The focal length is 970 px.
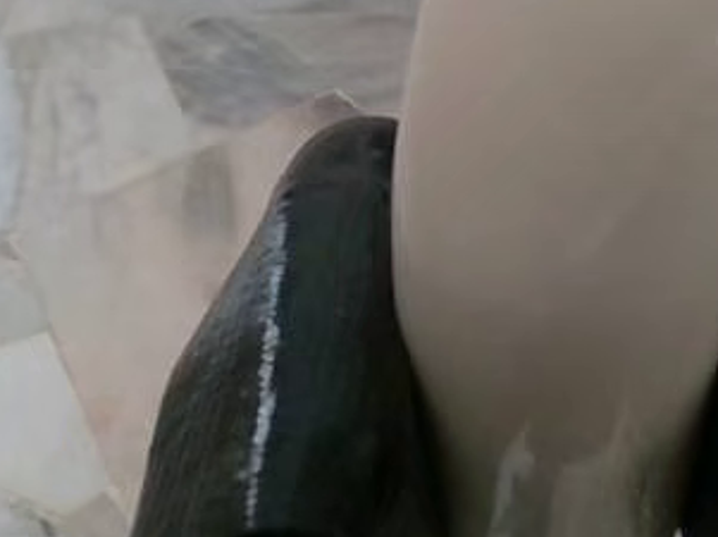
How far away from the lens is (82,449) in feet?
2.88

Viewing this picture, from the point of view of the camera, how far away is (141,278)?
0.99 metres

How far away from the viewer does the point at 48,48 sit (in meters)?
1.21

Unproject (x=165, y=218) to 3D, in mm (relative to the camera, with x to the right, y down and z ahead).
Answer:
(-205, -55, 1045)

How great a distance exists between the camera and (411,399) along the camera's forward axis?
0.202 feet

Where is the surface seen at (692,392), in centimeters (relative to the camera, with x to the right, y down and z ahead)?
(2.2, 0.8, 6.3)

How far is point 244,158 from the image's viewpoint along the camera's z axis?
1.11 m

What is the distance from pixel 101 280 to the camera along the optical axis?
991 millimetres

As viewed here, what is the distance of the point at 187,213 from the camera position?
105.1 cm

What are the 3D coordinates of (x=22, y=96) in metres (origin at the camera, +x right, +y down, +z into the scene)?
(-0.398, -0.205, 1.157)

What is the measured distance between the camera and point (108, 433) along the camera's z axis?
891 mm

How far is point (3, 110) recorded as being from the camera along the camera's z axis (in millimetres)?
1138
